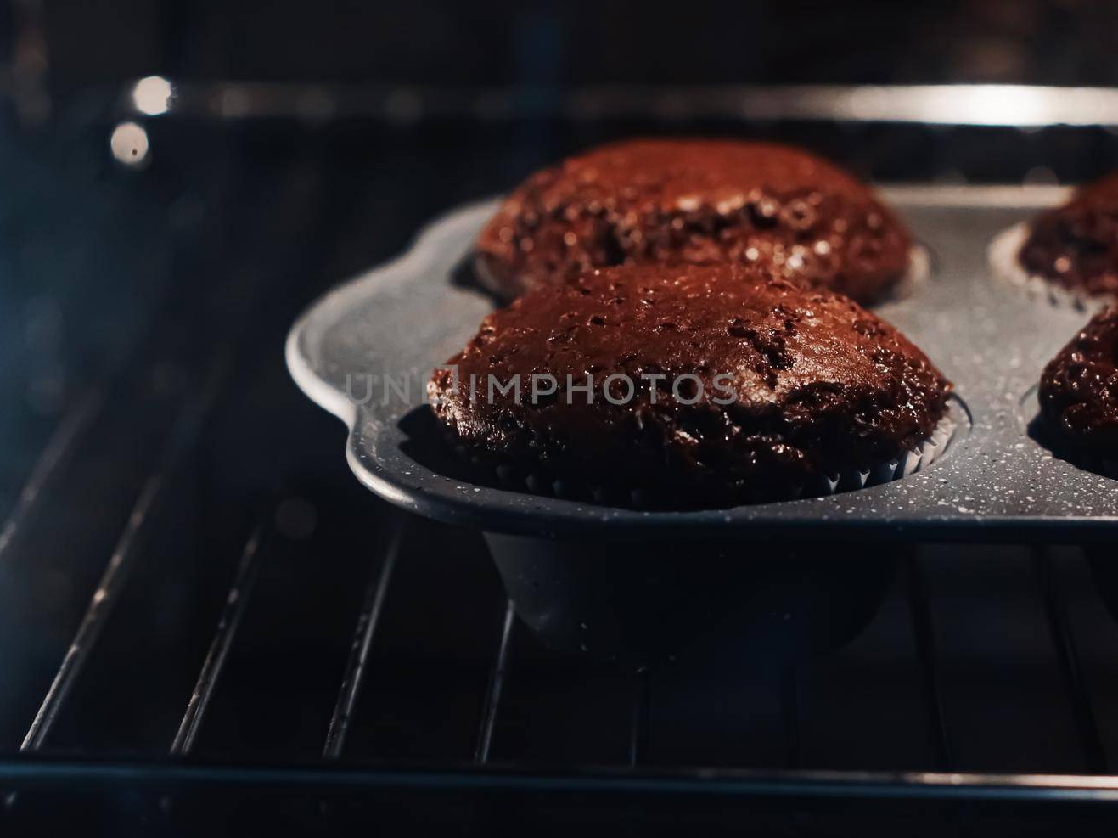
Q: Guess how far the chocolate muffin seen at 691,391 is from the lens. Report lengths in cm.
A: Maybe 28.1 centimeters.
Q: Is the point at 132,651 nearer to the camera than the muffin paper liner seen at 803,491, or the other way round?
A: the muffin paper liner seen at 803,491
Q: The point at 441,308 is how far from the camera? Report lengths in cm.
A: It's roughly 34.7 centimeters from the lens.
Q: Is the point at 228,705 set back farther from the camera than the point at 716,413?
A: yes
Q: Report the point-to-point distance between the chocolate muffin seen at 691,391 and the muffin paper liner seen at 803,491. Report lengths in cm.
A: About 2.1 centimeters.
